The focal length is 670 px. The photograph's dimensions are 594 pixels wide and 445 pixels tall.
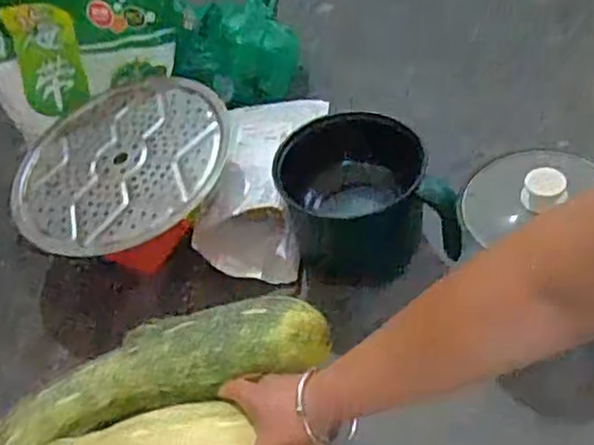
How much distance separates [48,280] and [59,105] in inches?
9.32

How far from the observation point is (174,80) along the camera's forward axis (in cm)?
90.6

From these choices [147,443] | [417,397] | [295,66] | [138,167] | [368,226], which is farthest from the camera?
[295,66]

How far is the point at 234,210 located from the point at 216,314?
0.156m

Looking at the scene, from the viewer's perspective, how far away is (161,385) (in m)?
0.684

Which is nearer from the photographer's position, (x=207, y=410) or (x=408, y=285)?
(x=207, y=410)

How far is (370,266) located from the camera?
785 mm

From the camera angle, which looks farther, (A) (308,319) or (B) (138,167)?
(B) (138,167)

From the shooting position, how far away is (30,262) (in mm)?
863

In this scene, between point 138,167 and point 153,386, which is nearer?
point 153,386

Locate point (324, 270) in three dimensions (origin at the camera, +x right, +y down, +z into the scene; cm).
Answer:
(3.4, 5.6, 78.8)

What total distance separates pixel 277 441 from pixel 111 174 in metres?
0.432

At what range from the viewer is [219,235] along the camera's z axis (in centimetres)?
83.8

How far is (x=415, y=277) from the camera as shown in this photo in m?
0.795

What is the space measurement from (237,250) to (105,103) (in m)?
0.273

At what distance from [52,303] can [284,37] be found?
483 millimetres

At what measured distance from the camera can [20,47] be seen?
0.902 m

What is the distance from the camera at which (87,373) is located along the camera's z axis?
2.310 feet

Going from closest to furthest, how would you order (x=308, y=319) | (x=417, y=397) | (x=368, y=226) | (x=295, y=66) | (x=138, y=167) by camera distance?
(x=417, y=397) < (x=308, y=319) < (x=368, y=226) < (x=138, y=167) < (x=295, y=66)

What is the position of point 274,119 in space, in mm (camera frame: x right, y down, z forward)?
(-28, -141, 946)

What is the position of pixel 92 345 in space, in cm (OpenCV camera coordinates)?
(-25.1, 15.5, 86.9)

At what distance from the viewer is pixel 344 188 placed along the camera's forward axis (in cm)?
83.6

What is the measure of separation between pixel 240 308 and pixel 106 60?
418 mm
